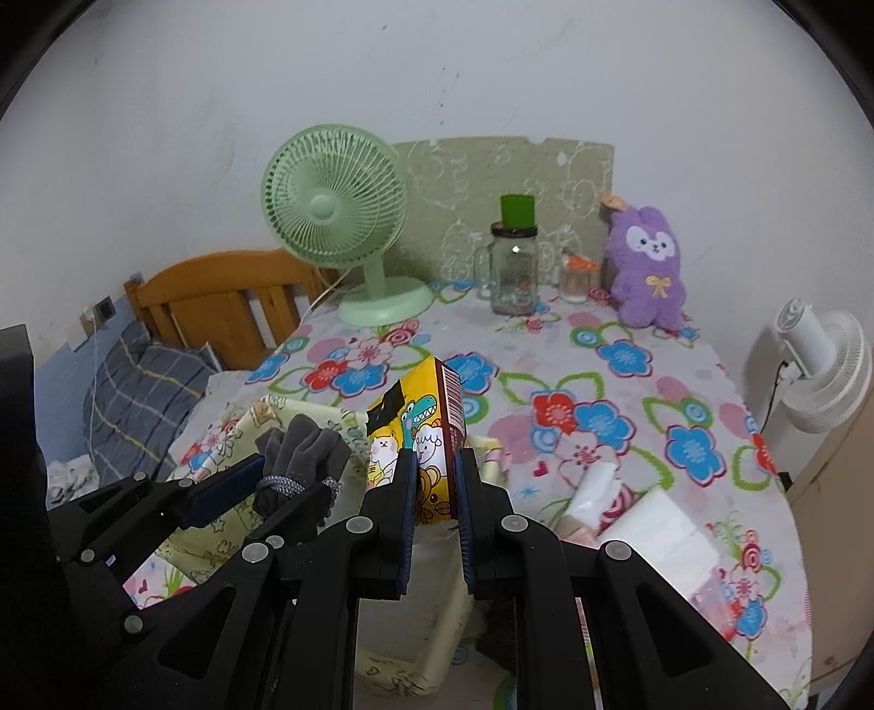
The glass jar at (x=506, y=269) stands 0.130 metres high.
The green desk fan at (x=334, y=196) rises 0.305 metres from the table.
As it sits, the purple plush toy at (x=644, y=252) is 0.159 metres tall.
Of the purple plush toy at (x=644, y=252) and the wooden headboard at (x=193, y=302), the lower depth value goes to the purple plush toy.
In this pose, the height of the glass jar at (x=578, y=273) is 0.080 metres.
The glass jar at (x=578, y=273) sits 0.506 metres from the camera.
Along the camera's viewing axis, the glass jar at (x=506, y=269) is 0.478 metres out.
